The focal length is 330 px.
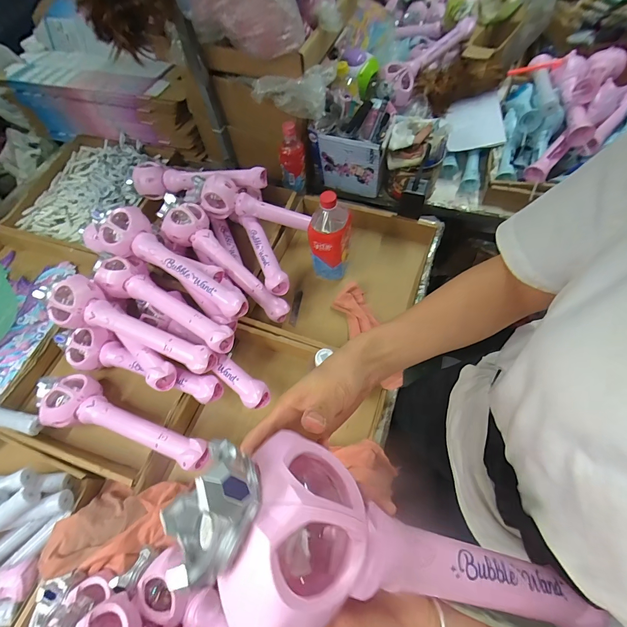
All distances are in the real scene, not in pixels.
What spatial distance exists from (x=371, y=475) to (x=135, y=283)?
0.565 m

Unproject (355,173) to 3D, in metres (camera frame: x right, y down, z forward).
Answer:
(0.107, -0.353, 0.824)

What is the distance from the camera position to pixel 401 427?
61.2 cm

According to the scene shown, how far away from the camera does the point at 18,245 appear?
0.838m

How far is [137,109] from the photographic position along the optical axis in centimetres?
85.8

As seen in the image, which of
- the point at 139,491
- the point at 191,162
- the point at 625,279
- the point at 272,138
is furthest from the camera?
the point at 191,162

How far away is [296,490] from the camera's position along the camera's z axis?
0.567 ft

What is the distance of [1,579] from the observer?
493 millimetres

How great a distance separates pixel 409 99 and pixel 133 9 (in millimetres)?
699

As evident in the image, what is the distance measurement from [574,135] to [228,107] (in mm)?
831

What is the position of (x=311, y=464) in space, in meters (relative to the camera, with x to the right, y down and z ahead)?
(-0.001, 0.095, 0.205)

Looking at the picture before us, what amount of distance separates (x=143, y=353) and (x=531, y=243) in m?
0.601

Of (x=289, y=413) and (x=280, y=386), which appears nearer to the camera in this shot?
(x=289, y=413)

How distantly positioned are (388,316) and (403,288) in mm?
86

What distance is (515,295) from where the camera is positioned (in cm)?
34.0

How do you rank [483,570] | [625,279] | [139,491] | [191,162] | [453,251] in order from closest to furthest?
[625,279], [483,570], [139,491], [191,162], [453,251]

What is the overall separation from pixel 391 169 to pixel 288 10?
1.200ft

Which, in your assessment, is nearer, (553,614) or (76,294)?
(553,614)

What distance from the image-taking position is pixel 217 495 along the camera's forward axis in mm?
153

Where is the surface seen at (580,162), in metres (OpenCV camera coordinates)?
(0.684, -0.388, 0.834)

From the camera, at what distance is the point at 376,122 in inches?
29.18

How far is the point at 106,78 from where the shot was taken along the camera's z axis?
875 mm

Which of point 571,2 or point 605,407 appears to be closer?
point 605,407
